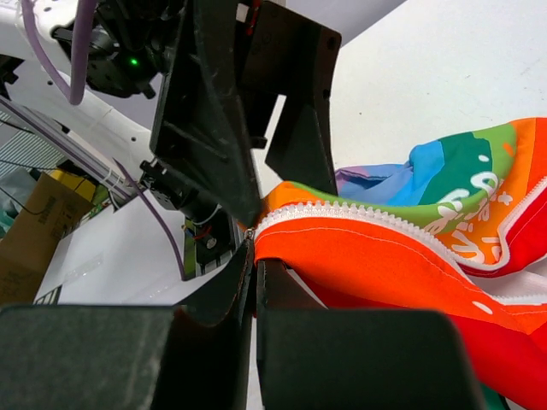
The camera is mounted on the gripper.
the depth at the spot at 402,257? I need it in inches. -> 5.2 in
For this image, determine the depth of pixel 102,338. I need it in inches. -> 1.2 in
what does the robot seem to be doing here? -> handling a zippered fabric item
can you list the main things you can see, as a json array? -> ["black gripper fingers", "another robot arm", "colorful fabric item with a white zipper", "purple cable", "cardboard box", "white table"]
Based on this photo, what's the distance between the white zipper teeth at 342,213 and pixel 19,115? I need it in inches. -> 31.8 in
How far from the camera would you say the white zipper teeth at 342,213 is? I need it in inches. -> 5.1 in
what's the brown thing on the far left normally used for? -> storing or shipping things
